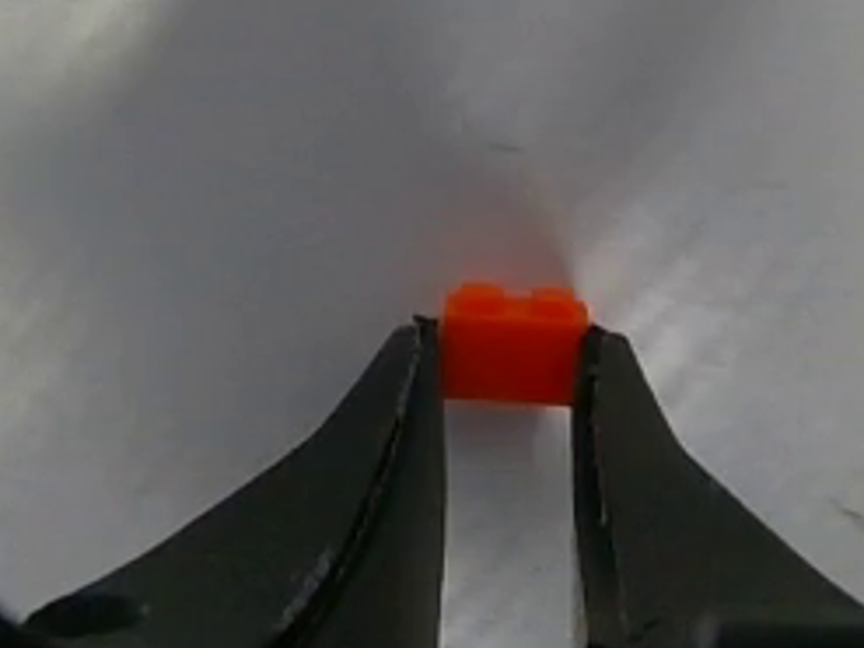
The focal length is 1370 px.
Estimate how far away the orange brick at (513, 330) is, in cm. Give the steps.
Real size: about 1.3 cm
Edge pixels: (510, 403), (516, 287)
Apparent size = sqrt((516 - 510)^2 + (403 - 287)^2) = 116 px
Distance from the camera = focal length * real size / apparent size = 1370 * 1.3 / 116 = 15.4 cm
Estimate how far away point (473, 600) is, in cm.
16.4
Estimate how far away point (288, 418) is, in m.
0.155
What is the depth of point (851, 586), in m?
0.172
